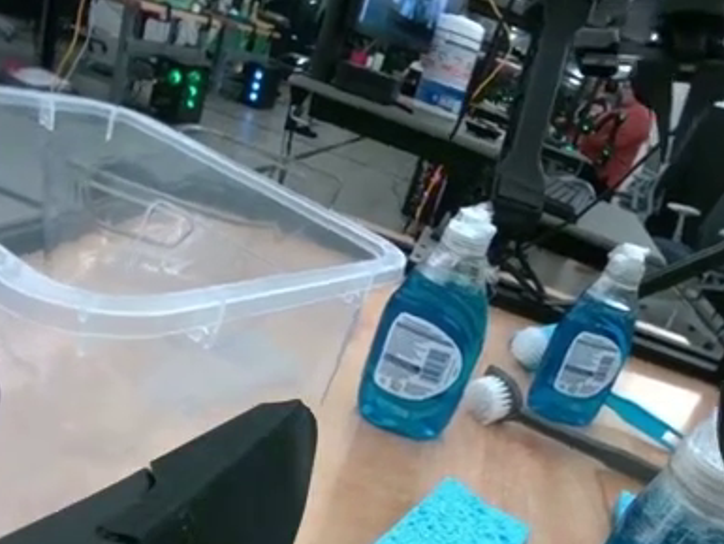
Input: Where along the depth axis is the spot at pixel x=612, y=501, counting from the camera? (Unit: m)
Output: 0.413 meters
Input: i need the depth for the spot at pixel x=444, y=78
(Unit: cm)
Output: 148.3 centimeters
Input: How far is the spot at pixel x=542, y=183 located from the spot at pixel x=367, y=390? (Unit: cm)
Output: 39.3 centimeters
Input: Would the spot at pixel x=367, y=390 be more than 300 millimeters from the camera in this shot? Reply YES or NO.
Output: YES
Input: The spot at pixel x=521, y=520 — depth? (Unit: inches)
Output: 14.6 inches
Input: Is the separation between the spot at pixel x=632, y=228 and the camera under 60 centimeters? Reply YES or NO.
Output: NO
